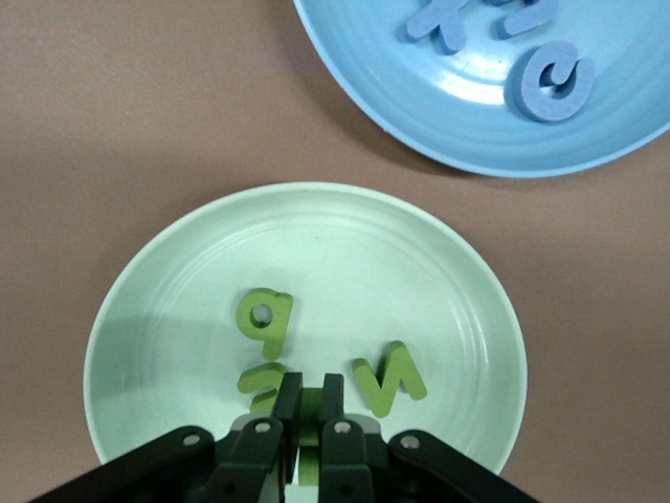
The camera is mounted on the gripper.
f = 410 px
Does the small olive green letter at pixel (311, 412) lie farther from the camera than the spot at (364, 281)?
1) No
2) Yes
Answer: 1)
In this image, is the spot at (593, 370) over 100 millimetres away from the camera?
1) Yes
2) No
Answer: 1)
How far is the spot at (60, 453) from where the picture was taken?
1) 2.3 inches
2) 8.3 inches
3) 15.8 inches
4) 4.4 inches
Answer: 2)
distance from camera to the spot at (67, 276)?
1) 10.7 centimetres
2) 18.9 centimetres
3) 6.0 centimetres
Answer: 2)
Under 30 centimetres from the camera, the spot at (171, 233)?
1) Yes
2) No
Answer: 1)
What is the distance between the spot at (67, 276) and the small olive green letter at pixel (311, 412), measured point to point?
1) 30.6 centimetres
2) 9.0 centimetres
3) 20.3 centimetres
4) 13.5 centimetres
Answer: 4)
